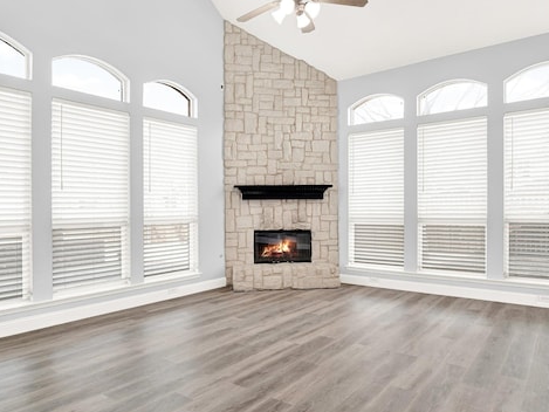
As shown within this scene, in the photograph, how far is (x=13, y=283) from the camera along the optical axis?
13.2 ft

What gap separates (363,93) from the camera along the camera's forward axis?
6.39 metres

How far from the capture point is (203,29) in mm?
5952

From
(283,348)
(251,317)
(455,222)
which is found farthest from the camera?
(455,222)

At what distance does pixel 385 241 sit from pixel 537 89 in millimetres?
2862

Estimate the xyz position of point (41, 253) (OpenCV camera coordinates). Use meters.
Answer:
(-2.45, 0.50, 4.15)

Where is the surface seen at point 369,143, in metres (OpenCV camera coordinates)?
(1.54, -1.01, 6.34)

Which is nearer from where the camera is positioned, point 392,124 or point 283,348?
point 283,348

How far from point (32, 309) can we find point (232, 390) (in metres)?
2.62

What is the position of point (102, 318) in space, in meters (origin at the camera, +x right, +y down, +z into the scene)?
(-1.97, 1.30, 4.49)

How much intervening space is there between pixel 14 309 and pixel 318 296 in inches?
143

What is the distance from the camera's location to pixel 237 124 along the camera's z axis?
6238 mm

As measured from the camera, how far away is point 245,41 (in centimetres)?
629

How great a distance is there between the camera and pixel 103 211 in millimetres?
4742

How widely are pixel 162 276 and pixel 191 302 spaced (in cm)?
58

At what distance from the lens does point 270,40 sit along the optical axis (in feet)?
20.4

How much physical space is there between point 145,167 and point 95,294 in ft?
5.61

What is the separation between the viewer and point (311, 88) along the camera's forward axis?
21.2 ft

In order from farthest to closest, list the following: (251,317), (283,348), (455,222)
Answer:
(455,222)
(251,317)
(283,348)

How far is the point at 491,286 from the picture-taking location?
5225mm

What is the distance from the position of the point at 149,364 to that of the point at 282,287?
3059 millimetres

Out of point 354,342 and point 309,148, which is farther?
point 309,148

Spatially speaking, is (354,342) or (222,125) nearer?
(354,342)
